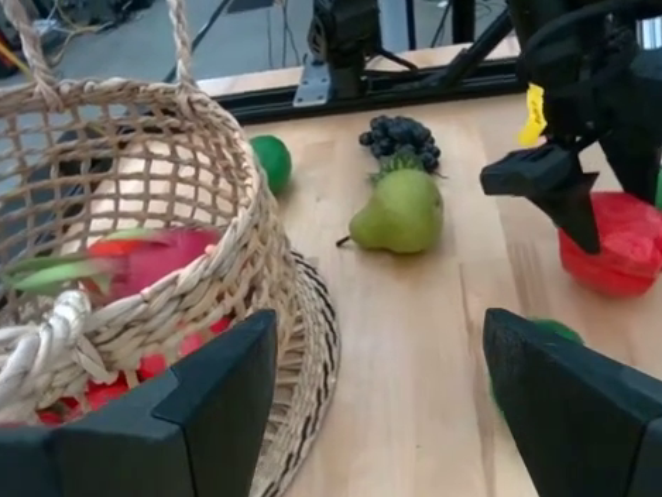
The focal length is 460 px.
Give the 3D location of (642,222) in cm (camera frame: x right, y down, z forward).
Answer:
(23.8, -2.0, 34.2)

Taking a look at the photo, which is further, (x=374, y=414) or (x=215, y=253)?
(x=374, y=414)

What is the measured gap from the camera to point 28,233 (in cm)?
44.0

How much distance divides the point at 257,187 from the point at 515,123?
0.435 metres

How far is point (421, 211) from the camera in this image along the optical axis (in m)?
0.419

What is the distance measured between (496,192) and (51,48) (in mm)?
4750

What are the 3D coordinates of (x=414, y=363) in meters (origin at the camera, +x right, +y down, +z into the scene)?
(0.068, 0.094, 0.373)

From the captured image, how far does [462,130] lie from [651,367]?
0.356 meters

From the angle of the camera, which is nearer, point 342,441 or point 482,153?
point 342,441

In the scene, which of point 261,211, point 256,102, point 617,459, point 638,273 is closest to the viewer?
point 617,459

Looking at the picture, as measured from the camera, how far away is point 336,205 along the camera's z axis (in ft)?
1.744

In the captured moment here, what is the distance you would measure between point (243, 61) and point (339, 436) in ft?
10.397

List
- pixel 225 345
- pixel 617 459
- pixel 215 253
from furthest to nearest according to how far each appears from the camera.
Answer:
pixel 215 253 > pixel 225 345 > pixel 617 459

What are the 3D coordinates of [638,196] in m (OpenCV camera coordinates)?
(0.248, -0.042, 0.361)

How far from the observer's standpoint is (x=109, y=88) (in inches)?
14.58

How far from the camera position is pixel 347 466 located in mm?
328

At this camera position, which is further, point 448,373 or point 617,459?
point 448,373

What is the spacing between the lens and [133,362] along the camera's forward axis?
0.210m

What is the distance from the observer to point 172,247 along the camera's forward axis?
14.80 inches

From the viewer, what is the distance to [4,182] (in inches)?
16.70

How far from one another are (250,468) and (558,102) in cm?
32.1

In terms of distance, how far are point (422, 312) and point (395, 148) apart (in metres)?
0.210

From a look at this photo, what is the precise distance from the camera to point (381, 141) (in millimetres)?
543
